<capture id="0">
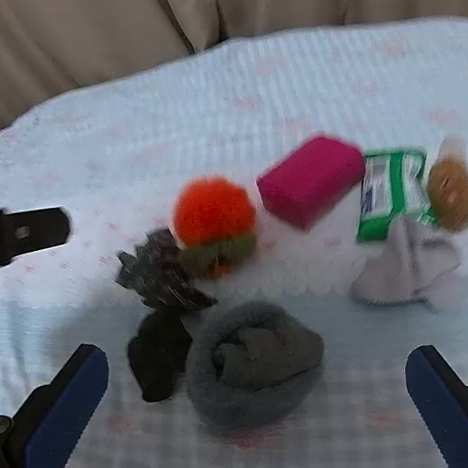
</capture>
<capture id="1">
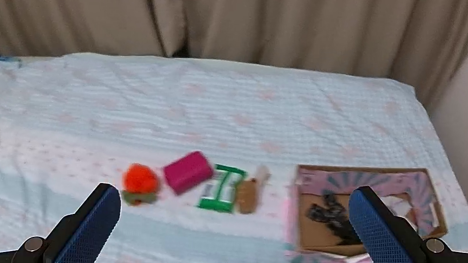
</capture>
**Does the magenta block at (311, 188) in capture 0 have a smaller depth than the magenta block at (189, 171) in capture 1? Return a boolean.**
true

